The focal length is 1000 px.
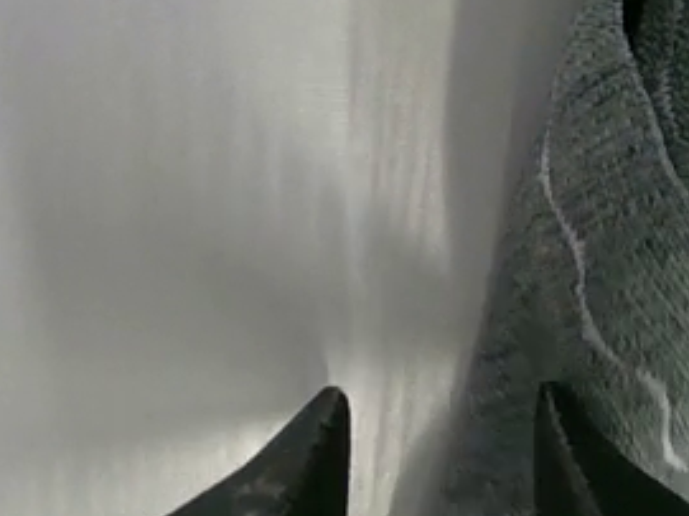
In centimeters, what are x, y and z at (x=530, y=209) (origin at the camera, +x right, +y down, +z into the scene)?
(2.7, -0.7, 14.4)

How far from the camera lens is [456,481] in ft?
0.526

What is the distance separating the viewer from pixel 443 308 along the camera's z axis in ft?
0.500

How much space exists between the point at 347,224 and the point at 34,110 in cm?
4.4

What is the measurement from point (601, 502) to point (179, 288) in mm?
68

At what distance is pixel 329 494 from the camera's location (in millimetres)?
121

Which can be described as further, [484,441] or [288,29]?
[484,441]

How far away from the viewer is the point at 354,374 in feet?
0.498

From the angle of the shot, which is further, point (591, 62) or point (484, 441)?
point (484, 441)

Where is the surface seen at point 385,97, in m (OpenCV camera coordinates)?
(0.006, -0.022, 0.138)

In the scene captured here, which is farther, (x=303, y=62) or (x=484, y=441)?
(x=484, y=441)

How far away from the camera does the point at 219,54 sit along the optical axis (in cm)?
13.0

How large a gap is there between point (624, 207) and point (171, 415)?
7.1cm

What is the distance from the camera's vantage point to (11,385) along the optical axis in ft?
0.451

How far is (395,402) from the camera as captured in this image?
0.510 feet

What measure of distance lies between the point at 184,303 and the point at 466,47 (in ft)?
0.174

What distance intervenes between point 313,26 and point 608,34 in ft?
0.129

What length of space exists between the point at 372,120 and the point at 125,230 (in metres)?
0.036

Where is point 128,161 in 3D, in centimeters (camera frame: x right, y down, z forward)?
(-2.7, -1.2, 13.1)

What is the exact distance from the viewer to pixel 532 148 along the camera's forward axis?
5.72 inches

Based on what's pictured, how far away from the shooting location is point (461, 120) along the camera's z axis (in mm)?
143
